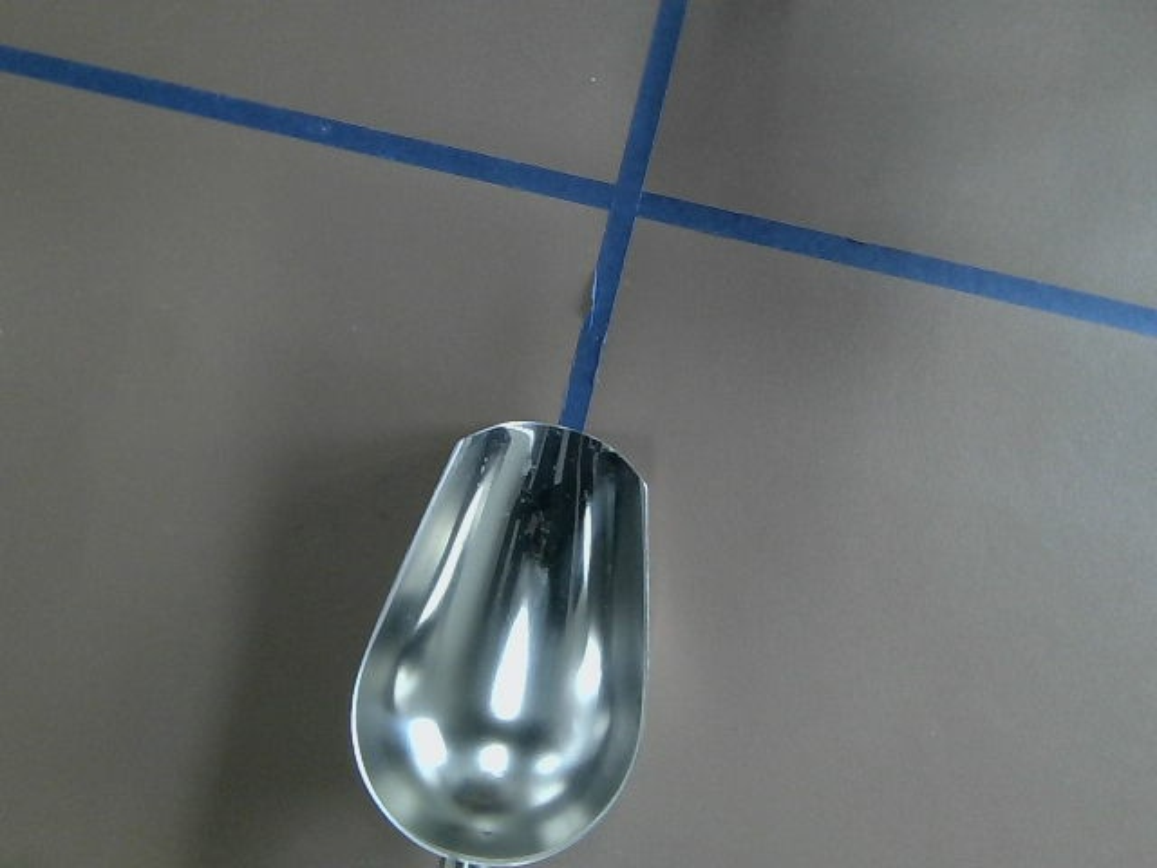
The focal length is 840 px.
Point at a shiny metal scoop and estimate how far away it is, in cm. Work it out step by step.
Pixel: (503, 669)
Endpoints: (375, 633), (647, 654)
Span in the image = sqrt((647 - 375)**2 + (654 - 633)**2) = 273 px
Real span ~ 9.7 cm
Depth = focal length * real span / span in the image = 840 * 9.7 / 273 = 29.8 cm
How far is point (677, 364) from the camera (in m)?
0.318
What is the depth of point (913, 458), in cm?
31.7
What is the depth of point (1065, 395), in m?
0.315
